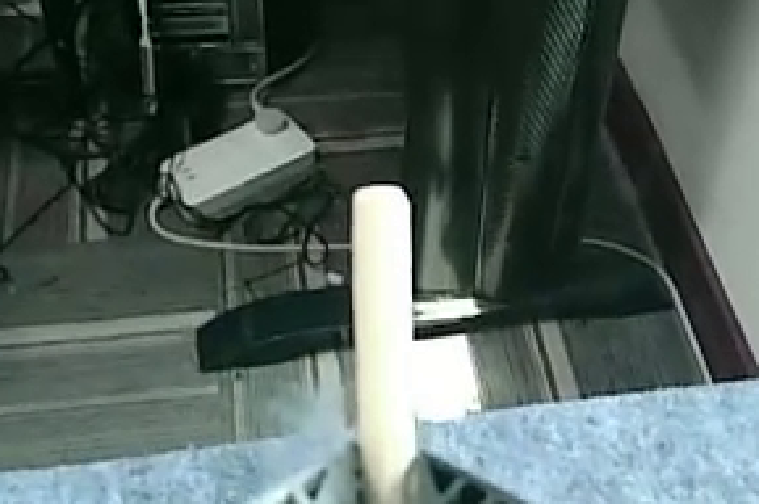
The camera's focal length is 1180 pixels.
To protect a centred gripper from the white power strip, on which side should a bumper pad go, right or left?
left
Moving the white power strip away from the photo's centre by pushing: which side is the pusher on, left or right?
right
